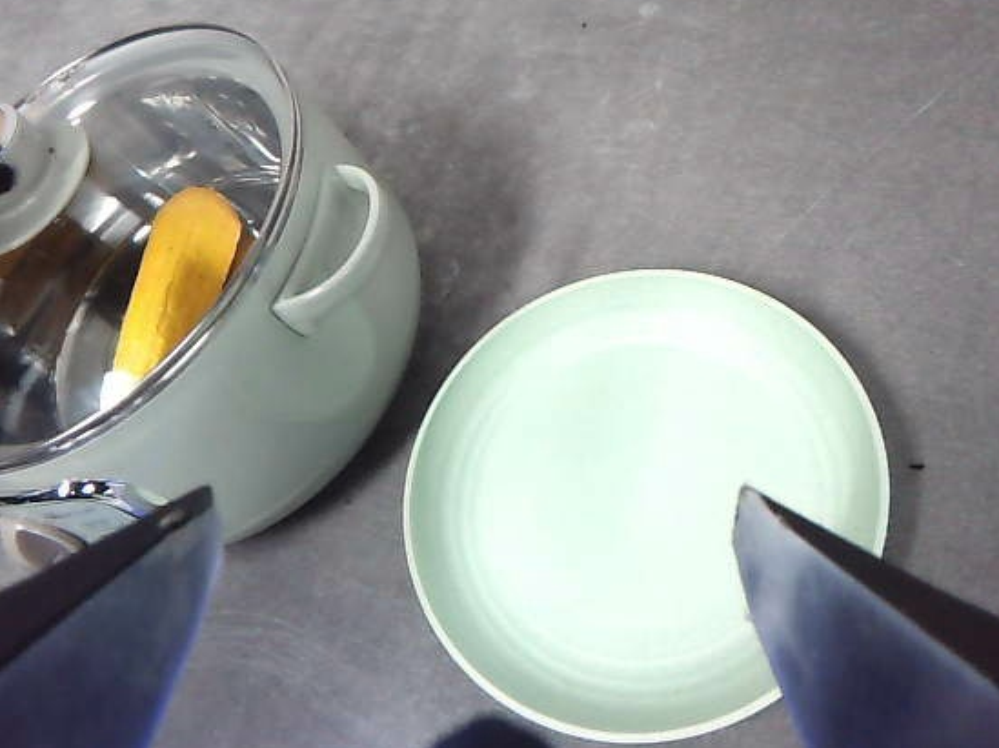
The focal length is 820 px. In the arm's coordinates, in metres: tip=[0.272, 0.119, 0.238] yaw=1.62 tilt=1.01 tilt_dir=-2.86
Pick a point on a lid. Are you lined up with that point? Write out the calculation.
Lid: pixel (10, 295)
Where the gripper would land if lowered vertically: (668, 730)
Error right in the picture: about -0.306 m
Error up in the picture: about 0.212 m
Picture right, in the arm's axes = (cos(yaw), sin(yaw)) = (cos(1.62), sin(1.62)) = (-0.049, 0.999)
Picture up, in the arm's axes = (-sin(yaw), cos(yaw)) = (-0.999, -0.049)
Move = error right * picture right + error up * picture up = -0.306 * (-0.049, 0.999) + 0.212 * (-0.999, -0.049) = (-0.197, -0.316) m
Goal = tip + move = (0.272, 0.119) + (-0.197, -0.316) = (0.075, -0.197) m
Length of the move = sqrt((-0.197)^2 + (-0.316)^2) = 0.372 m
Lined up (within 0.02 m)? 0.372 >= 0.02, so no
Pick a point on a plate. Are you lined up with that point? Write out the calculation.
Plate: pixel (586, 450)
Where the gripper would land if lowered vertically: (668, 730)
Error right in the picture: about -0.023 m
Error up in the picture: about 0.120 m
Picture right, in the arm's axes = (cos(yaw), sin(yaw)) = (cos(1.62), sin(1.62)) = (-0.049, 0.999)
Picture up, in the arm's axes = (-sin(yaw), cos(yaw)) = (-0.999, -0.049)
Move = error right * picture right + error up * picture up = -0.023 * (-0.049, 0.999) + 0.120 * (-0.999, -0.049) = (-0.119, -0.029) m
Goal = tip + move = (0.272, 0.119) + (-0.119, -0.029) = (0.153, 0.090) m
Length of the move = sqrt((-0.119)^2 + (-0.029)^2) = 0.122 m
Lined up (within 0.02 m)? 0.122 >= 0.02, so no
